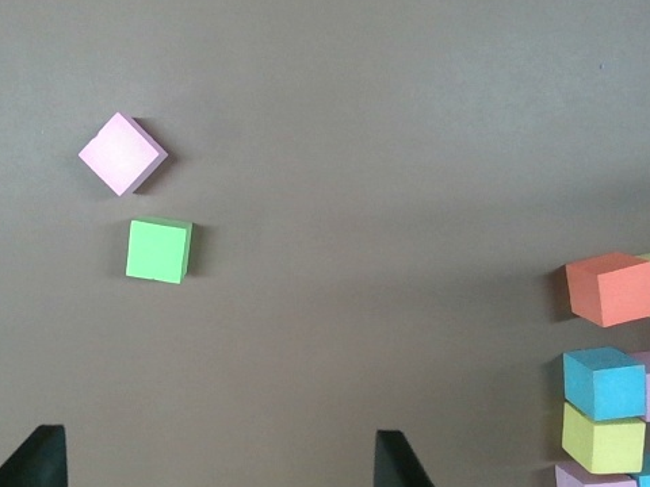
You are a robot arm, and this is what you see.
Question: Tell me how wide the green cube @ [159, 252] is.
Answer: 63 millimetres, roughly.

Question: How far from the camera would you say the orange block @ [612, 286] is?
Answer: 552 millimetres from the camera.

